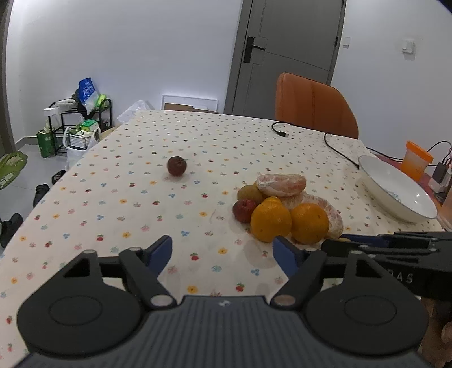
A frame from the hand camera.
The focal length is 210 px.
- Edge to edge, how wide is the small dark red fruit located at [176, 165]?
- It measures about 0.025 metres.
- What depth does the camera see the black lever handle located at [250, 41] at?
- The camera is 1.358 metres from the black lever handle located at [250, 41].
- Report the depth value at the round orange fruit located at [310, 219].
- It's 0.186 metres away.
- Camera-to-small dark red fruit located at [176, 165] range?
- I'd estimate 0.260 metres.
